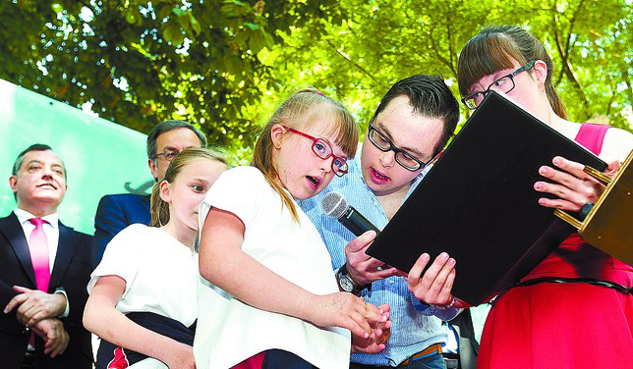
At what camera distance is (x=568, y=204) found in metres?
1.97

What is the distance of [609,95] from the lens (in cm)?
900

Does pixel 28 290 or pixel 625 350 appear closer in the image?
pixel 625 350

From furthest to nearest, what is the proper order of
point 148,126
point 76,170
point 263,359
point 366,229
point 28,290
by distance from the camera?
point 148,126 > point 76,170 > point 28,290 > point 366,229 > point 263,359

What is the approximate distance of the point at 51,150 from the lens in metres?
4.52

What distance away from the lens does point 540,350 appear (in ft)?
7.03

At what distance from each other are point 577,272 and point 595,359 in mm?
265

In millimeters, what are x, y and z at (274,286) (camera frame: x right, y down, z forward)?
(-111, 270, 1860)

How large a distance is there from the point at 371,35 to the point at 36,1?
158 inches

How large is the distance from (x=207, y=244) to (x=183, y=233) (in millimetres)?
1078

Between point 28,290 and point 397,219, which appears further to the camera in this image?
point 28,290

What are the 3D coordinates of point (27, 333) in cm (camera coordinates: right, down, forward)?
(-157, 81, 381)

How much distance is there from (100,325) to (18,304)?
1.62 m

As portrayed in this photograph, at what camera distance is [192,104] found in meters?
8.20

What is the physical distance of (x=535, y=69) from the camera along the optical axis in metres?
2.56

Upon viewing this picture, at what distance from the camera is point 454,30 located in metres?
8.62

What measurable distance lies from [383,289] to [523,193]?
863mm

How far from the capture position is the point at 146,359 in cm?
247

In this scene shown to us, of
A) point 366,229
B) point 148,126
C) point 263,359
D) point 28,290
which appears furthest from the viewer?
point 148,126

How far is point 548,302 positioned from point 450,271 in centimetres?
32

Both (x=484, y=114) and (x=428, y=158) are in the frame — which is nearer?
(x=484, y=114)

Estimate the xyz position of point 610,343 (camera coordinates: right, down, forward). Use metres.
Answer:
(0.87, 0.47, 2.07)

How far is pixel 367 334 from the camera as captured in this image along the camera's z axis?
1.86m
